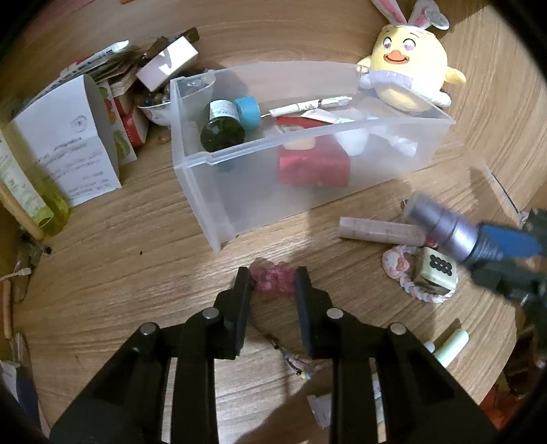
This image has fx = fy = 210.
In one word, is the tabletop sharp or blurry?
Sharp
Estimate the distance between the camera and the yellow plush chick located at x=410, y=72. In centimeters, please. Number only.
21.2
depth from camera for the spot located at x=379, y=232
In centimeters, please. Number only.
13.4
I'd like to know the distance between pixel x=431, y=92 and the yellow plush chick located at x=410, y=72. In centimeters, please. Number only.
4.6
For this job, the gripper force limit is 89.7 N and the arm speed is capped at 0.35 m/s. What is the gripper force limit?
The gripper force limit is 89.7 N.
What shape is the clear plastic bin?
Rectangular open box
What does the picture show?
Black gripper fingers hold a small reddish object over a wooden table with a clear bin, a plush toy and various small items around it.
